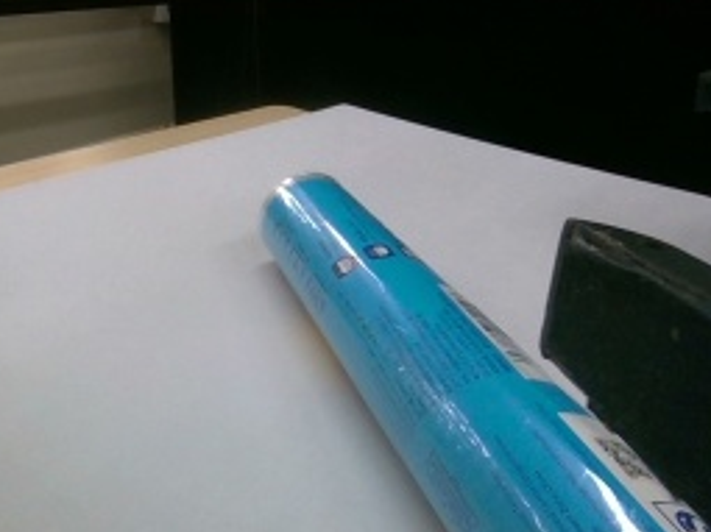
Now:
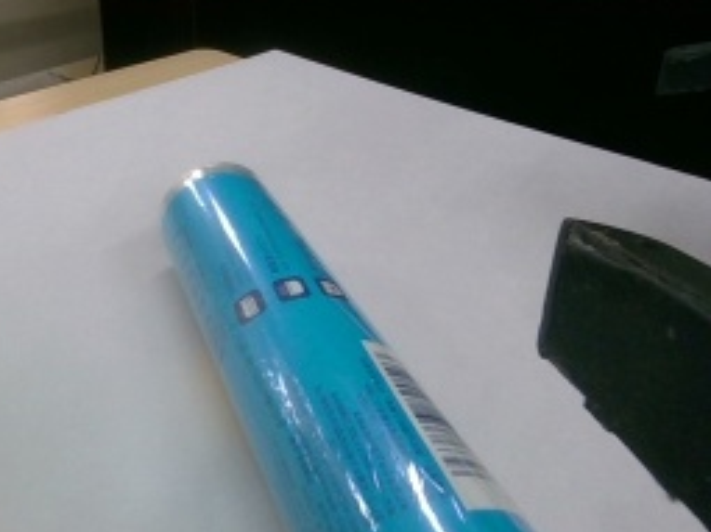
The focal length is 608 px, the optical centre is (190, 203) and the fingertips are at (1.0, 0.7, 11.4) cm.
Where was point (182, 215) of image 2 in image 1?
[279, 212]
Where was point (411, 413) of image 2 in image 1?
[478, 325]
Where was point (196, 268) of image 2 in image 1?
[296, 247]
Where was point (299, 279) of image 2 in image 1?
[384, 245]
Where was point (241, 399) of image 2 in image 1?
[340, 335]
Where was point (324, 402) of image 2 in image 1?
[411, 320]
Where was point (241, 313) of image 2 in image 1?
[338, 270]
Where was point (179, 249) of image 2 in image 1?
[279, 238]
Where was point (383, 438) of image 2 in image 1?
[459, 341]
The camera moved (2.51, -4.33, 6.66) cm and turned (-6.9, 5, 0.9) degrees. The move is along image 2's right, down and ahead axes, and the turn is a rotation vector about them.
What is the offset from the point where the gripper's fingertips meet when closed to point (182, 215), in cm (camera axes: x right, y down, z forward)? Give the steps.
Same point in image 1: (279, 212)
Lens distortion: small
With the camera's turn undone = (279, 212) rotated by (6.9, -5, -0.9) degrees = (225, 138)
Shift in y = 138 - 215 = -77 px
Pixels from centre = 138 - 203 = -65 px
Depth = (focal length * move down - pixels from centre * move ahead) / shift = (608 * (-4.33) - (-65) * 6.66) / (-77) = (-2632.64 - (-432.9)) / (-77) = -2199.74 / (-77) = 28.6 cm
Right of the camera = (x - centre x) * depth / focal length = (182 - 190) * 28.6 / 608 = -0.4 cm
Down from the camera = (y - centre y) * depth / focal length = (215 - 203) * 28.6 / 608 = 0.6 cm
From the fingertips = (right, down, depth) - fingertips = (-0.4, 0.6, 28.6) - (1.0, 0.7, 11.4) = (-1.4, -0.1, 17.2) cm
Between the fingers? no
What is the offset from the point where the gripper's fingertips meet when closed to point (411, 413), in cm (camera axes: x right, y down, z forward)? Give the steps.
Same point in image 1: (478, 325)
Lens distortion: small
With the camera's turn undone = (478, 325) rotated by (6.9, -5, -0.9) degrees = (413, 243)
Shift in y = 243 - 413 = -170 px
Pixels from centre = 243 - 203 = 40 px
Depth = (focal length * move down - pixels from centre * move ahead) / shift = (608 * (-4.33) - 40 * 6.66) / (-170) = (-2632.64 - 266.4) / (-170) = -2899.04 / (-170) = 17.1 cm
Right of the camera = (x - centre x) * depth / focal length = (411 - 190) * 17.1 / 608 = 6.2 cm
Down from the camera = (y - centre y) * depth / focal length = (413 - 203) * 17.1 / 608 = 5.9 cm
From the fingertips = (right, down, depth) - fingertips = (6.2, 5.9, 17.1) - (1.0, 0.7, 11.4) = (5.2, 5.2, 5.7) cm
Between the fingers? no
